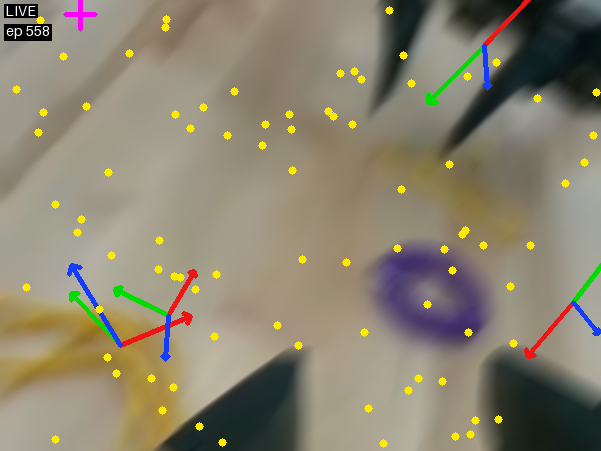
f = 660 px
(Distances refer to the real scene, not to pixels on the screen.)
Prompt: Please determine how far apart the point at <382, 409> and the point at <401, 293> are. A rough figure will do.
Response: 56 mm

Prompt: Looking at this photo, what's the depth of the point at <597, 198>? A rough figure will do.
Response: 416 mm

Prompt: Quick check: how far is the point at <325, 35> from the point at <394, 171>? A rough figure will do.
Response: 127 mm

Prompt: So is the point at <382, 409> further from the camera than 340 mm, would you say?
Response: no

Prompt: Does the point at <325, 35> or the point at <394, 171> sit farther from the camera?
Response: the point at <325, 35>

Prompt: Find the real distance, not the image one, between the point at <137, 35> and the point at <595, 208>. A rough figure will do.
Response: 290 mm

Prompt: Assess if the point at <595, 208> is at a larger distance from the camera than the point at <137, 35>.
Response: yes

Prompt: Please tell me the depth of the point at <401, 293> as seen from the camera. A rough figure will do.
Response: 278 mm

